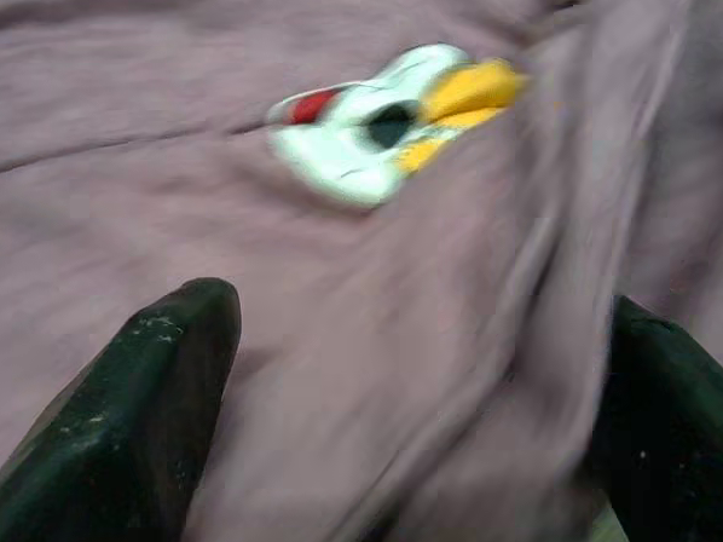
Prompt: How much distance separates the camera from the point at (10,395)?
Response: Depth: 10.6cm.

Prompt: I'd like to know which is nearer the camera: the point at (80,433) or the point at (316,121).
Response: The point at (80,433) is closer to the camera.

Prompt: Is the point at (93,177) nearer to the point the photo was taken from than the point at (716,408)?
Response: no

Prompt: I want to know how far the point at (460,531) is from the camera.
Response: 7.4cm from the camera.

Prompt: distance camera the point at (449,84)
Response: Around 16.3cm.

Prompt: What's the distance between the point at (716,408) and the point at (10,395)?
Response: They're about 12.9cm apart.

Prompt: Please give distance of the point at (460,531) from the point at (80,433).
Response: Estimated: 5.5cm.

